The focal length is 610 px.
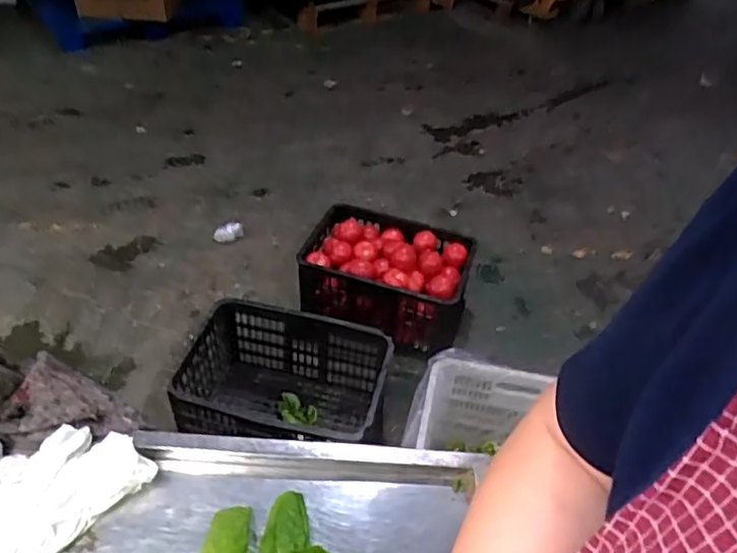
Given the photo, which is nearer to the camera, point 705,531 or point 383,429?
point 705,531

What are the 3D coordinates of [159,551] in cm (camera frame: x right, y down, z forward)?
(-19.4, 25.5, 56.9)

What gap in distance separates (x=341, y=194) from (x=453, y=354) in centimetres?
109.8

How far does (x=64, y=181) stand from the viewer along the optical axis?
2.240m

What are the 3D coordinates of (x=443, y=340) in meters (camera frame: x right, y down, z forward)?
(0.226, 0.190, 1.810)

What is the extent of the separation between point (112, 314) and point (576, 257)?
4.948 feet

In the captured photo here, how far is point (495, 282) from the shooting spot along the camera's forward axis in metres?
2.056

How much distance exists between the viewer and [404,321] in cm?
171.5

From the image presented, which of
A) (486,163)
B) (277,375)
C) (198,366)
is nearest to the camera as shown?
(198,366)

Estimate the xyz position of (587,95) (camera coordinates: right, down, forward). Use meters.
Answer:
(0.965, -0.801, 2.653)

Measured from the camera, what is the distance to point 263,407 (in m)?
1.664

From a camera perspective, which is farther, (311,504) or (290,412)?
(290,412)

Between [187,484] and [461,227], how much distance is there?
69.17 inches

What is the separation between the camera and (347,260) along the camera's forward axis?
1.716 metres

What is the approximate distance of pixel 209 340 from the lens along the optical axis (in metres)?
1.531

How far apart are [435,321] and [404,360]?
0.143 metres

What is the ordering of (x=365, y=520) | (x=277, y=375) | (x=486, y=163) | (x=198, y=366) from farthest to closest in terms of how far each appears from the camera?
(x=486, y=163), (x=277, y=375), (x=198, y=366), (x=365, y=520)

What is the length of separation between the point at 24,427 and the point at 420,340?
4.152 ft

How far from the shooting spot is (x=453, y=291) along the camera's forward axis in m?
1.734

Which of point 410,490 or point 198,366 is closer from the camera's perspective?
point 410,490

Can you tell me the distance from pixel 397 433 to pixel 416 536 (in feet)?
3.166

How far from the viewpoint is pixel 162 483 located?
61.9 cm

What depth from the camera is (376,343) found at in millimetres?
1604
